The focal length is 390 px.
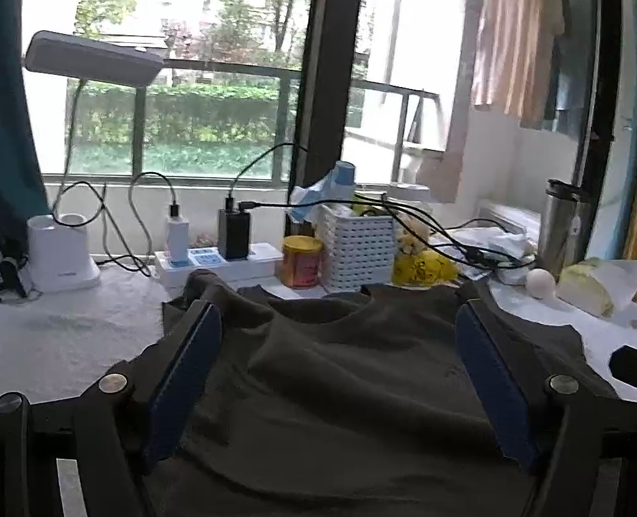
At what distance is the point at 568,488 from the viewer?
0.047 meters

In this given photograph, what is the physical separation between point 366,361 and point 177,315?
0.211 metres

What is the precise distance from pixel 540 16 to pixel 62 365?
175.3 centimetres

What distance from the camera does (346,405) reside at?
32.2 cm

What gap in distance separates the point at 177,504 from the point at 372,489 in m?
0.135

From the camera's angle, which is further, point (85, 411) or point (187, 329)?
point (187, 329)

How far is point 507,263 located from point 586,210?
0.549ft

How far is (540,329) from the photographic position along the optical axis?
44.9 centimetres

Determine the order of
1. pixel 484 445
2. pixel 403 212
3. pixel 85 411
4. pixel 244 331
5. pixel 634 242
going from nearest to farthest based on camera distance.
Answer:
1. pixel 85 411
2. pixel 484 445
3. pixel 244 331
4. pixel 403 212
5. pixel 634 242

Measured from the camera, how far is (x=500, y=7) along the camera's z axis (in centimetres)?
141.3

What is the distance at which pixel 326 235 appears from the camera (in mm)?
554

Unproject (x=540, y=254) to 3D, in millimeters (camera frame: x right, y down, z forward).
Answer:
(385, 5, 613)

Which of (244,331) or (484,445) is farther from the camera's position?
(244,331)

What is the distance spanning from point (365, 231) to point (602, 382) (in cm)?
35.3

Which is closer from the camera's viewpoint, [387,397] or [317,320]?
[387,397]

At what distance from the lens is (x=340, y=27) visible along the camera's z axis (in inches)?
21.65

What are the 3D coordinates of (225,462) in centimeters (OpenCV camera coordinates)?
(-6.9, 15.3, 25.9)

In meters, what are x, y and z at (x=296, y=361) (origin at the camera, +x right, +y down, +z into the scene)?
(-0.021, 0.094, 0.353)

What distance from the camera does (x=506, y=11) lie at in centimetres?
139.9

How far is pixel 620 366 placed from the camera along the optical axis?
0.521ft

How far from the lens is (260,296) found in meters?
0.489

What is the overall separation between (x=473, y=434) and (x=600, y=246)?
109.2 centimetres

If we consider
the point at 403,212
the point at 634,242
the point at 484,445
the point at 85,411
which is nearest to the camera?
the point at 85,411
